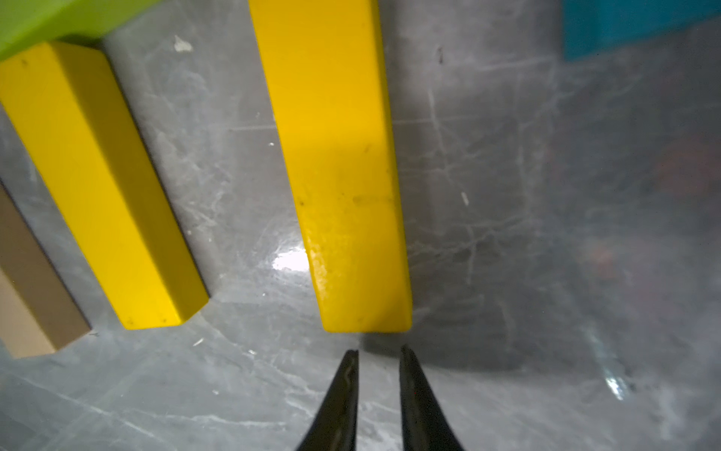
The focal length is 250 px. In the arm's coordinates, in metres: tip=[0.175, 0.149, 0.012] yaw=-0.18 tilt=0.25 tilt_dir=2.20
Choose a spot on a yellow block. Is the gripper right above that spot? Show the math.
Yellow block: pixel (319, 38)
Where the gripper would land: (374, 348)
Gap right in the image ≈ -0.011 m
Gap up in the image ≈ 0.098 m
Image right, in the arm's axes = (cos(yaw), sin(yaw)) = (cos(-0.18), sin(-0.18)) = (0.984, -0.179)
Image up, in the arm's axes = (-sin(yaw), cos(yaw)) = (0.179, 0.984)
Move = gap right * image right + gap up * image up = -0.011 * (0.984, -0.179) + 0.098 * (0.179, 0.984) = (0.007, 0.098) m
New position = tip + move = (0.175, 0.149) + (0.007, 0.098) = (0.182, 0.247) m
Distance to move = sqrt(0.007^2 + 0.098^2) = 0.098 m
Lined up (within 0.02 m)? 0.098 >= 0.02, so no
